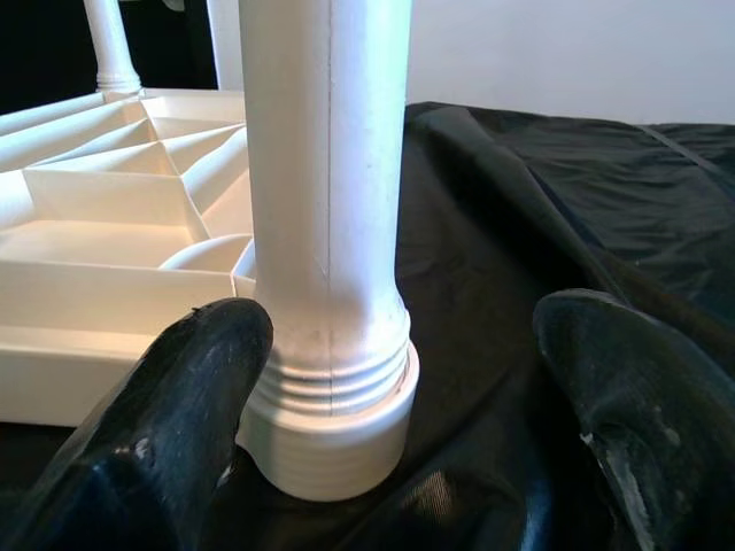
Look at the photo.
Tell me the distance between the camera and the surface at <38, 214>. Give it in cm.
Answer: 28.6 cm
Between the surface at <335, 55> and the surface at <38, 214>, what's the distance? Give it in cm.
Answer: 27.9 cm
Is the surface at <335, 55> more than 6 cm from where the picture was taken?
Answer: yes
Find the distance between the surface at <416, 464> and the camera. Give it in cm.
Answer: 12.9 cm
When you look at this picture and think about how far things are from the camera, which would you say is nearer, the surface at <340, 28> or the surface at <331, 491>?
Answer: the surface at <340, 28>
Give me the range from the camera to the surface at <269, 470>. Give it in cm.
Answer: 12.5 cm
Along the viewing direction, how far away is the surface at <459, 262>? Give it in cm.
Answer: 24.4 cm
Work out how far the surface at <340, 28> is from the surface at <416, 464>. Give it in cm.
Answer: 11.0 cm
